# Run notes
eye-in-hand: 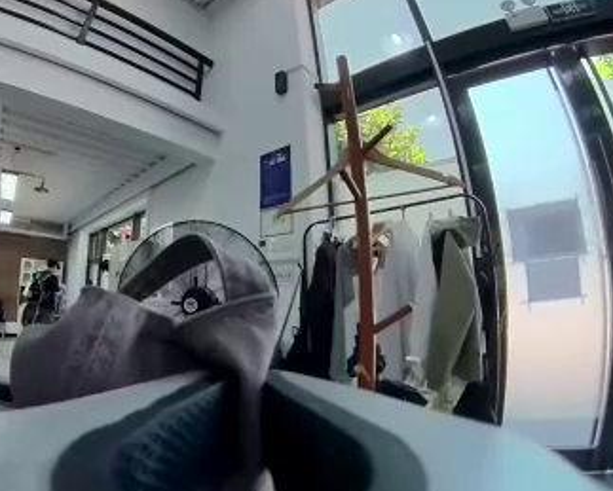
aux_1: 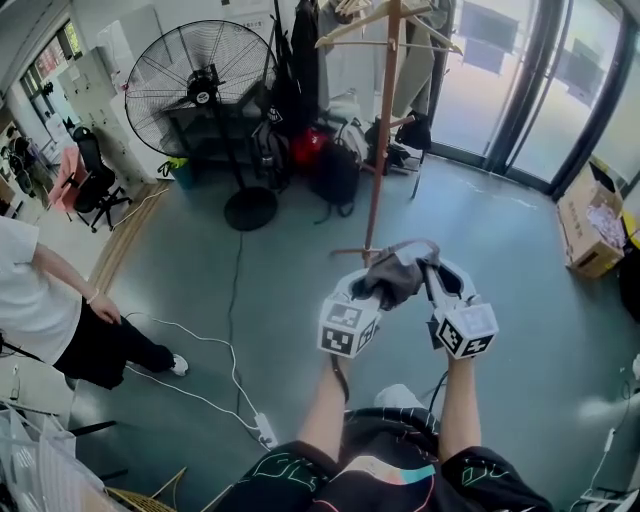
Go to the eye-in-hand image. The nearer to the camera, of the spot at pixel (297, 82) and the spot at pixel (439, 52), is the spot at pixel (439, 52).
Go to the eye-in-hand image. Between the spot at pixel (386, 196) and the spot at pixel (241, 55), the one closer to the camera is the spot at pixel (386, 196).
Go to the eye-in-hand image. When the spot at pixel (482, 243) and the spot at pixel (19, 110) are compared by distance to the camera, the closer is the spot at pixel (482, 243).
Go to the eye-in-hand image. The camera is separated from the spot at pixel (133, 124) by 1.78 m.
